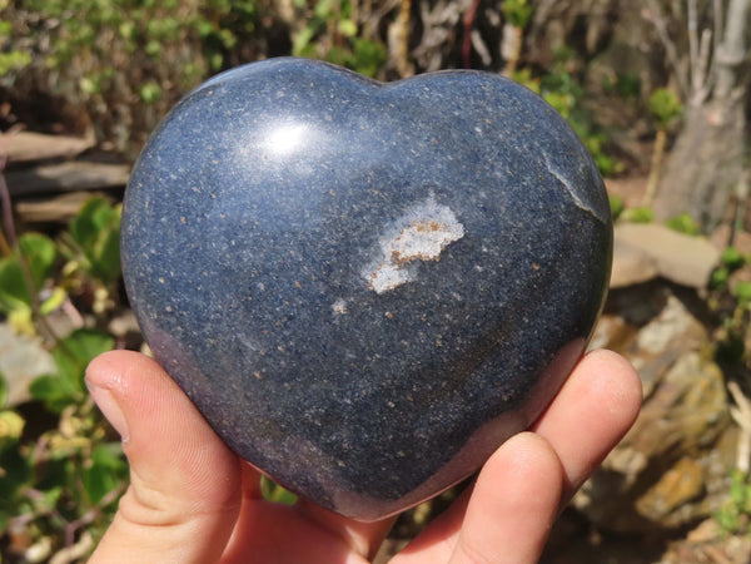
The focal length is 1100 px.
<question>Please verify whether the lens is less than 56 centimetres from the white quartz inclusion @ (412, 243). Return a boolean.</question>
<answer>True</answer>
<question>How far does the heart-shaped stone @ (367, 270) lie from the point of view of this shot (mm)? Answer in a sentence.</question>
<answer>The heart-shaped stone @ (367, 270) sits 228 millimetres from the camera.</answer>
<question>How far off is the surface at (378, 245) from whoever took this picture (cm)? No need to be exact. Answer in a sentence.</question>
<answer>The z-distance from the camera to the surface at (378, 245) is 23 centimetres.</answer>
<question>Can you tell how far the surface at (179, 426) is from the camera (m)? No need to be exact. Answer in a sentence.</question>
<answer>The z-distance from the camera to the surface at (179, 426) is 0.24 metres.</answer>
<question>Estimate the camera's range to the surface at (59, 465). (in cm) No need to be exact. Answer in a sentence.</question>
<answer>The surface at (59, 465) sits 34 centimetres from the camera.</answer>
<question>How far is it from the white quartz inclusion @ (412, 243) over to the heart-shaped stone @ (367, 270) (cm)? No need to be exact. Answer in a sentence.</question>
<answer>The Euclidean distance from the white quartz inclusion @ (412, 243) to the heart-shaped stone @ (367, 270) measures 1 centimetre.</answer>
